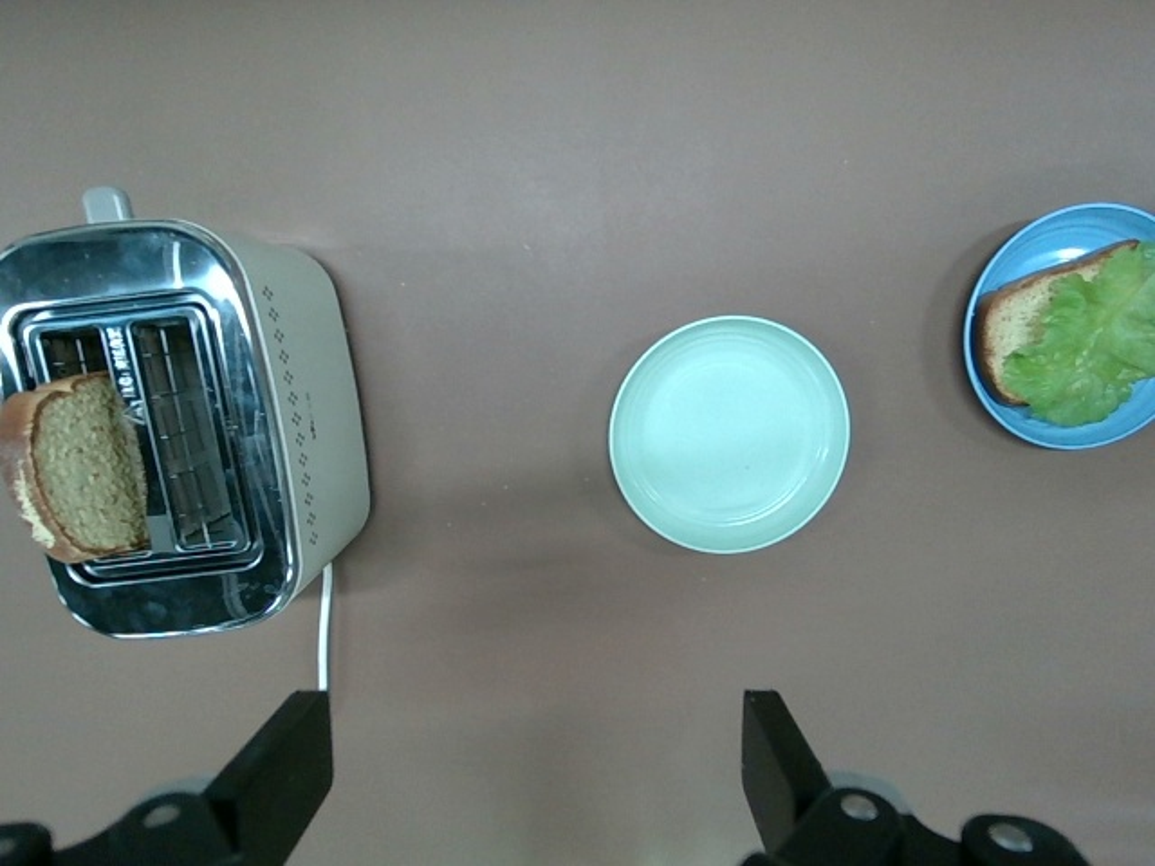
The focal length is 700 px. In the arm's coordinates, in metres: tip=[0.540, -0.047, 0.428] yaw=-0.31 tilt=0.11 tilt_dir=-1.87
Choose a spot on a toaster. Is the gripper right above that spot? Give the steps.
Toaster: at (213, 329)
Where the gripper would land: (570, 412)
Error right in the image ≈ -0.200 m
Error up in the image ≈ 0.081 m
Image right, in the arm's axes = (cos(yaw), sin(yaw)) = (cos(-0.31), sin(-0.31)) = (0.952, -0.305)
Image up, in the arm's axes = (-sin(yaw), cos(yaw)) = (0.305, 0.952)
Move = error right × image right + error up × image up = -0.200 × (0.952, -0.305) + 0.081 × (0.305, 0.952) = (-0.166, 0.138) m
New position = tip + move = (0.540, -0.047) + (-0.166, 0.138) = (0.374, 0.091) m
Distance to move = √((-0.166)² + 0.138²) = 0.216 m
Lined up (within 0.02 m)? 0.216 ≥ 0.02, so no
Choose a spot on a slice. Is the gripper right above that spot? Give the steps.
Slice: at (69, 455)
Where the gripper would land: (570, 412)
Error right in the image ≈ -0.277 m
Error up in the image ≈ 0.014 m (measured in the arm's xy plane; from this camera angle, the point appears below the landing spot)
Image right, in the arm's axes = (cos(yaw), sin(yaw)) = (cos(-0.31), sin(-0.31)) = (0.952, -0.305)
Image up, in the arm's axes = (-sin(yaw), cos(yaw)) = (0.305, 0.952)
Move = error right × image right + error up × image up = -0.277 × (0.952, -0.305) + 0.014 × (0.305, 0.952) = (-0.259, 0.098) m
New position = tip + move = (0.540, -0.047) + (-0.259, 0.098) = (0.281, 0.051) m
Distance to move = √((-0.259)² + 0.098²) = 0.277 m
Lined up (within 0.02 m)? 0.277 ≥ 0.02, so no
